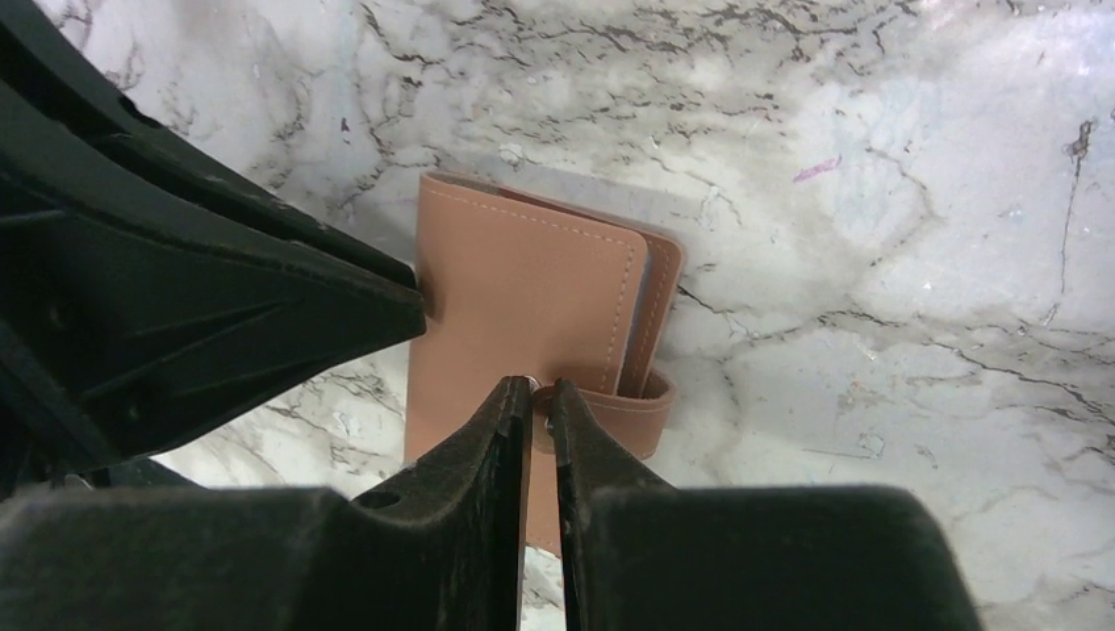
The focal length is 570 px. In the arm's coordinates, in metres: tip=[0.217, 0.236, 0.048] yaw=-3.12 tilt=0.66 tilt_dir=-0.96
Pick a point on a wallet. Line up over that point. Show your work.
Wallet: pixel (547, 281)
Going straight down, the gripper lands at: (588, 345)
Error right in the image ≈ -0.002 m
Error up in the image ≈ 0.027 m
Image right, in the arm's axes = (cos(yaw), sin(yaw)) = (cos(-3.12), sin(-3.12)) = (-1.000, -0.022)
Image up, in the arm's axes = (-sin(yaw), cos(yaw)) = (0.022, -1.000)
Move = error right × image right + error up × image up = -0.002 × (-1.000, -0.022) + 0.027 × (0.022, -1.000) = (0.003, -0.027) m
New position = tip + move = (0.217, 0.236) + (0.003, -0.027) = (0.220, 0.209) m
Distance to move = √(0.003² + (-0.027)²) = 0.027 m
Lined up before moving (within 0.02 m)? 0.027 ≥ 0.02, so no
